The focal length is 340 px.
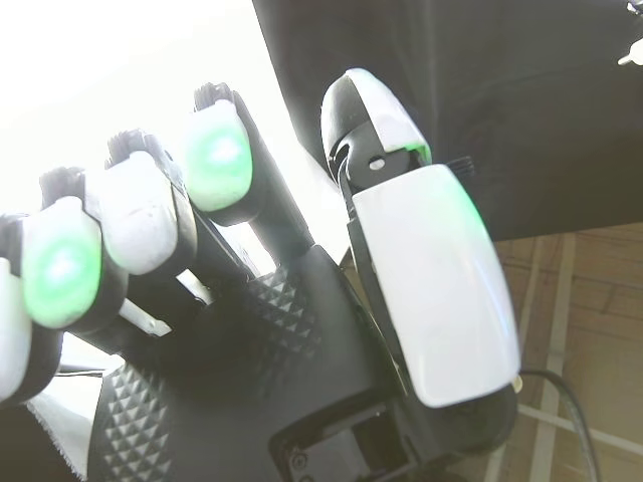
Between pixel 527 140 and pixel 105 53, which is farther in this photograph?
pixel 527 140

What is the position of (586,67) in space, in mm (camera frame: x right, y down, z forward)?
(570, -458, 730)

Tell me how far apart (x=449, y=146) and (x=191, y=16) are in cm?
66.3

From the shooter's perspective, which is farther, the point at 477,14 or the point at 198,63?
the point at 477,14

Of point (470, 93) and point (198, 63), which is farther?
point (470, 93)

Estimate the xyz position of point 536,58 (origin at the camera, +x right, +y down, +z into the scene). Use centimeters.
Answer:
(45.3, -47.5, 72.5)

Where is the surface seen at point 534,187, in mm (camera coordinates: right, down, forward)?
(576, -238, 939)

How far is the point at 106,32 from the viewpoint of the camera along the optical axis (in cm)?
35.6

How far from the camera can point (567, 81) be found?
751mm

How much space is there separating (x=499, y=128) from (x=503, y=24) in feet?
0.738

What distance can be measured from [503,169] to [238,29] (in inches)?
29.46

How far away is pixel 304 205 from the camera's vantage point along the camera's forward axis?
67.5 cm

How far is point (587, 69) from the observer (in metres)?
0.733

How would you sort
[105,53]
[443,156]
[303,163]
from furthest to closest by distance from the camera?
1. [443,156]
2. [303,163]
3. [105,53]

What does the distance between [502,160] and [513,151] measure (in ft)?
0.112

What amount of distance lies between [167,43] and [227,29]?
0.326 feet

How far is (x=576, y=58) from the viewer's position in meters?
0.721

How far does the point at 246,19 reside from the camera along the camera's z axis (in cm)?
48.1

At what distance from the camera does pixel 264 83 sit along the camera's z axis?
0.532 meters

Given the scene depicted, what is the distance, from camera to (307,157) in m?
0.656

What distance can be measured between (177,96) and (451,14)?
606 mm

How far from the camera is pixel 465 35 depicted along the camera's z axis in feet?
2.311

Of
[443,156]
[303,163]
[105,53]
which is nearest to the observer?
[105,53]
